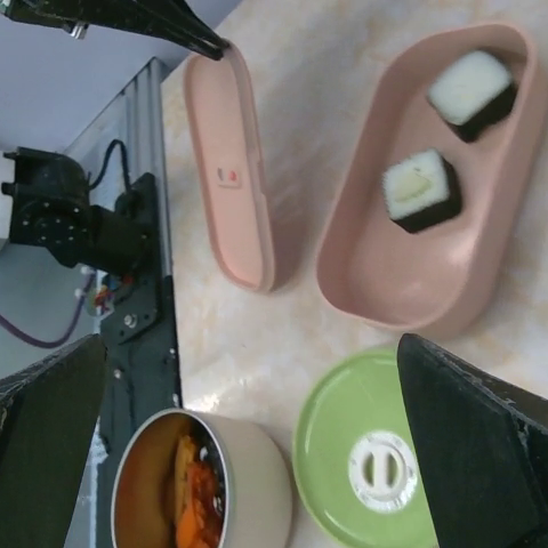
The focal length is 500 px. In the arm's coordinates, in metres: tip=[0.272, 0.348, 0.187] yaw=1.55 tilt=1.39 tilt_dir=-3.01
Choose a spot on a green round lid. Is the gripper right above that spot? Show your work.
Green round lid: at (354, 457)
Where the gripper would land: (458, 424)
Error right in the image ≈ -0.061 m
Error up in the image ≈ -0.012 m
Image right, in the arm's axes = (cos(yaw), sin(yaw)) = (cos(1.55), sin(1.55)) = (0.021, 1.000)
Image up, in the arm's axes = (-sin(yaw), cos(yaw)) = (-1.000, 0.021)
Move = error right × image right + error up × image up = -0.061 × (0.021, 1.000) + (-0.012) × (-1.000, 0.021) = (0.011, -0.061) m
Target = tip + move = (0.272, 0.348) + (0.011, -0.061) = (0.283, 0.287) m
Length of the move = √(0.011² + (-0.061)²) = 0.062 m
Lined up (within 0.02 m)? 0.062 ≥ 0.02, so no
